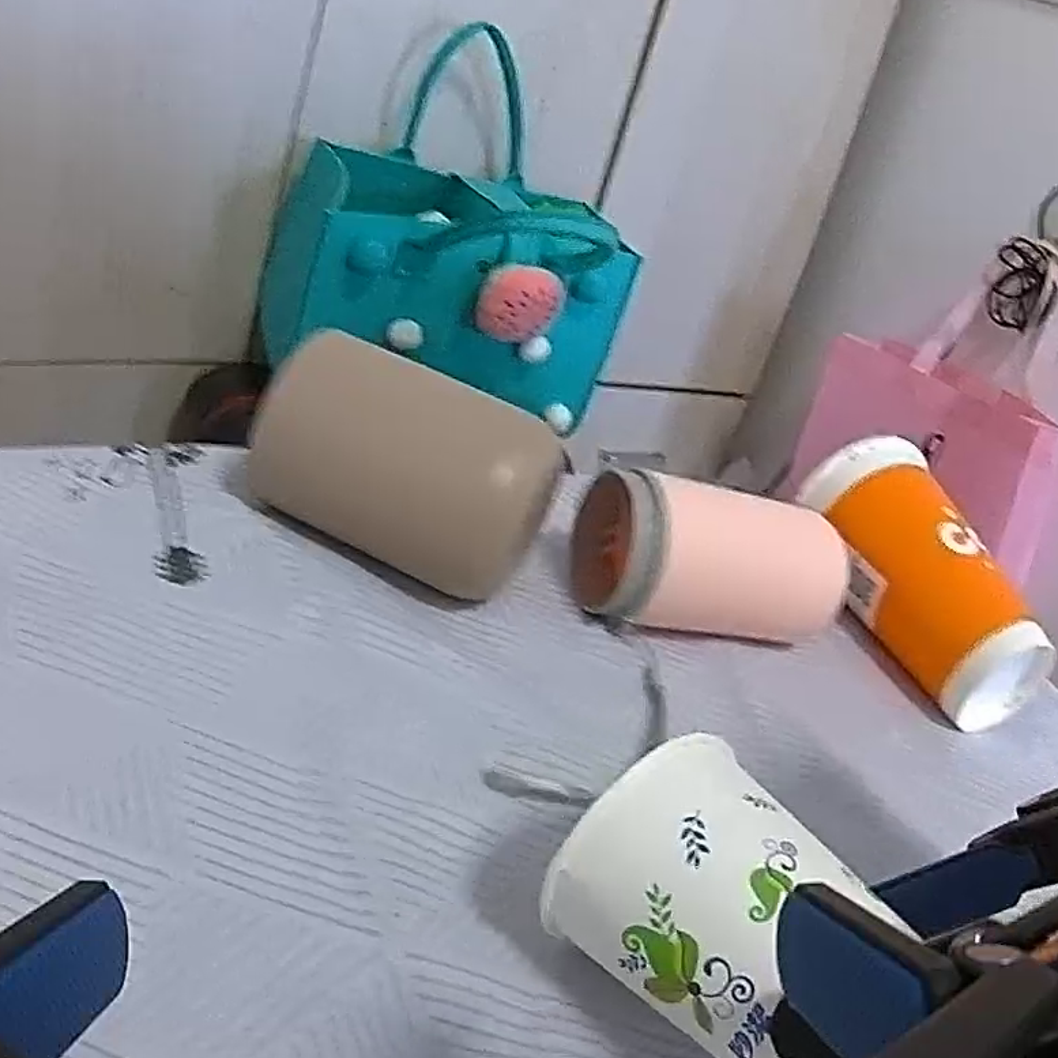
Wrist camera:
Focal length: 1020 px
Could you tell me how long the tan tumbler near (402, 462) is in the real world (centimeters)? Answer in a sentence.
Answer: Judging from the image, the tan tumbler near (402, 462) is about 11.1 cm long.
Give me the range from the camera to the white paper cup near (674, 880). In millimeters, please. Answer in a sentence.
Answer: The camera sees the white paper cup near (674, 880) at a depth of 225 mm.
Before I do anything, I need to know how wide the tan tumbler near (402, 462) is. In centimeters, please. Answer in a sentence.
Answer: From the image, the width of the tan tumbler near (402, 462) is estimated at 7.2 cm.
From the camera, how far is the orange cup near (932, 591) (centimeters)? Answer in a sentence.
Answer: Along the camera's viewing axis, the orange cup near (932, 591) is 42.3 cm out.
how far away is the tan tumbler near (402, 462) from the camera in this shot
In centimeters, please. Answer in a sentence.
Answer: The distance from the camera to the tan tumbler near (402, 462) is 35.8 cm.
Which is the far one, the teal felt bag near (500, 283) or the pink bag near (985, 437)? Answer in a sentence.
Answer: Comparing the pink bag near (985, 437) and the teal felt bag near (500, 283), the more distant object is the pink bag.
